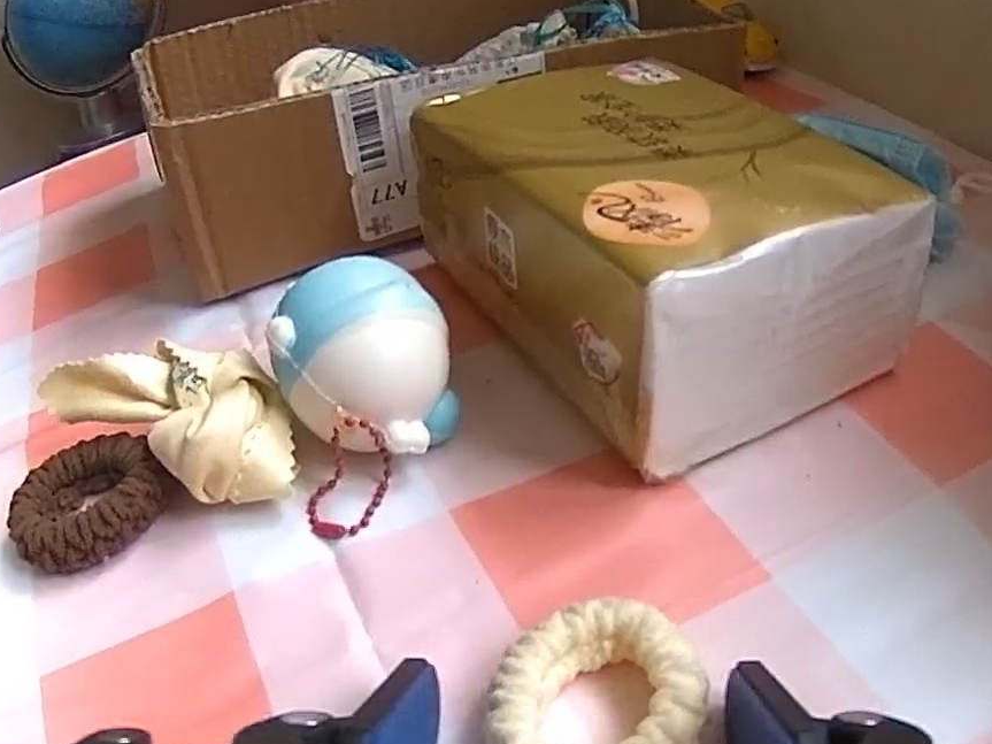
To get to the yellow knotted cloth @ (189, 422), does the cardboard box @ (269, 175) need to travel up or down in the frame? down
If the gold tissue pack @ (659, 254) stays put, which way does the yellow knotted cloth @ (189, 422) go to reach it, right or left? right
In the camera's frame, what displacement brings the gold tissue pack @ (659, 254) to where the blue-white round toy @ (360, 354) is? Give left/right, up/down and forward/back. left 2.7 inches, down 0.7 inches, forward 0.8 inches
Holding the camera still, in which sideways direction must the cardboard box @ (269, 175) be moved to be centred in the image? right
